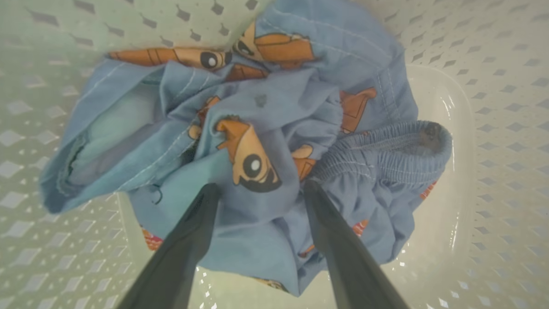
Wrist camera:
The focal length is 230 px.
The depth of the thick gathered waistband at <388, 143> is 12.5 cm.
The basket at <503, 124> appears at a camera distance of 13.8 cm.
In camera coordinates, the point at <23, 43> has a depth of 5.9 cm.
In the real scene, the basket at <503, 124> and the thick gathered waistband at <388, 143> are separated by 8.1 cm, point to point.
